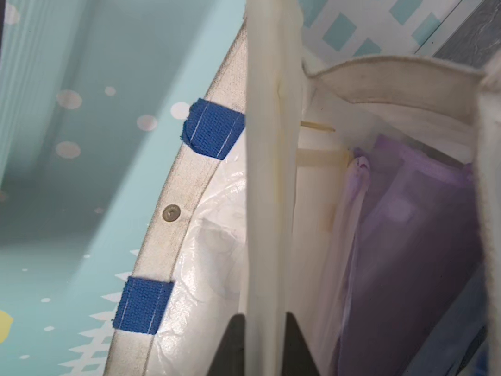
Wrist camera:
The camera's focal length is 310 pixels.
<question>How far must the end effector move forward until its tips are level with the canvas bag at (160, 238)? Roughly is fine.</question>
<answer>130 mm</answer>
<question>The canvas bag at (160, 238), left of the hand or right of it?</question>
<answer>Left</answer>
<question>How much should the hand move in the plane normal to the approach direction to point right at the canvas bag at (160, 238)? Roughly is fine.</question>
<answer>85 mm to the left, 71 mm down</answer>
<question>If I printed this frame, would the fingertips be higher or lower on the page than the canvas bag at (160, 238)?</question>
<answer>Lower</answer>
